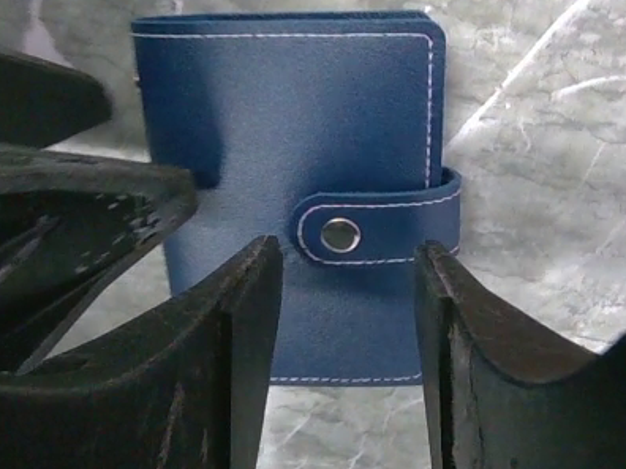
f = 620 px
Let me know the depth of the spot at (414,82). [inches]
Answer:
About 5.6 inches
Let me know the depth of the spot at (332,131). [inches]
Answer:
About 5.9 inches
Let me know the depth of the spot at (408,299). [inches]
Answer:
About 6.6 inches
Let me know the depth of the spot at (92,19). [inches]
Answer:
About 6.5 inches
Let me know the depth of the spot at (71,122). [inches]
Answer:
About 6.6 inches
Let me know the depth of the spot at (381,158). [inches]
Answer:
About 6.0 inches
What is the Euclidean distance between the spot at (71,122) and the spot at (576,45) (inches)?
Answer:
About 5.3 inches
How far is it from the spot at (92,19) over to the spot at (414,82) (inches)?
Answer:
About 3.5 inches
